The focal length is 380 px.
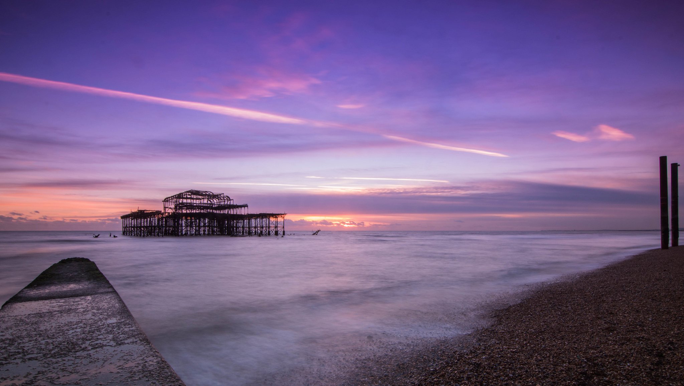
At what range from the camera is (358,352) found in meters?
5.43

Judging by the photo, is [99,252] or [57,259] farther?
[99,252]

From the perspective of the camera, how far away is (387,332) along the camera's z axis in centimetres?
649

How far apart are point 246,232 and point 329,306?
241 ft

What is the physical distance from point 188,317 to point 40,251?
3189 centimetres

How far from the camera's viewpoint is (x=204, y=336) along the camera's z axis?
6.68 meters

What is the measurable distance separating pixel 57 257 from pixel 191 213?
34166 mm

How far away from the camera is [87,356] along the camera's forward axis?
11.8 feet

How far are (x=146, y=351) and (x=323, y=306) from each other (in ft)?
18.8

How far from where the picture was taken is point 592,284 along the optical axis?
31.8ft

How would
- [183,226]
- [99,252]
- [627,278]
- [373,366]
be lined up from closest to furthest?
[373,366] < [627,278] < [99,252] < [183,226]

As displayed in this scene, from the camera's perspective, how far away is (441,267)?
57.7ft

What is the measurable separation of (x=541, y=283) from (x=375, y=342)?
799 cm

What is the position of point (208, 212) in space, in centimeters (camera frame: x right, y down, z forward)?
(-2062, 304, 5806)

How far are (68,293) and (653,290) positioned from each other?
444 inches

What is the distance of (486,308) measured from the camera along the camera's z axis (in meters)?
8.06

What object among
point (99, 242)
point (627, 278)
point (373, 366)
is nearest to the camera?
point (373, 366)

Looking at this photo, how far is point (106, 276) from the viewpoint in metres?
14.7

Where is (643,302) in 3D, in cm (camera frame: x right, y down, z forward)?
(535, 194, 668)

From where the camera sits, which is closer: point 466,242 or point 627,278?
point 627,278

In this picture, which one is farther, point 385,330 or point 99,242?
point 99,242

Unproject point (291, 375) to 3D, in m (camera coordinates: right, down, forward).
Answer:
(-0.64, 2.32, 4.80)

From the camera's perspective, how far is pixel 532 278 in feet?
42.4
